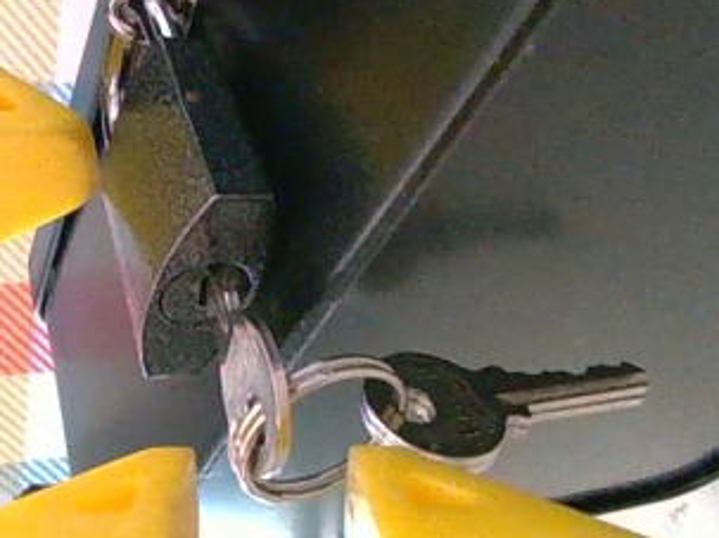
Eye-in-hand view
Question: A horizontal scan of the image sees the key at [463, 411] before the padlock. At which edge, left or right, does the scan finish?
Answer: left

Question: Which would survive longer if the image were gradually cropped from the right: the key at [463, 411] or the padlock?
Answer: the padlock

